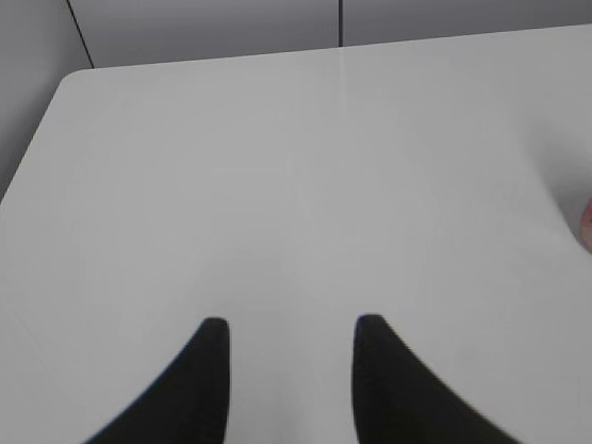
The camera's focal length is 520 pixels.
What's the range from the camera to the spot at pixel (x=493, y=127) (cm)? 58 centimeters.
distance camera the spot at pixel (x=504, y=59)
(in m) 0.67 meters.
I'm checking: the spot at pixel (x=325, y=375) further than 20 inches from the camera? No.
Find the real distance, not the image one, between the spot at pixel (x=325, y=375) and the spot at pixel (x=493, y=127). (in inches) 14 inches.
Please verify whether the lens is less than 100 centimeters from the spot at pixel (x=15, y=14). Yes.
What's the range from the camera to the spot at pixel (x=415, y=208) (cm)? 50 centimeters.
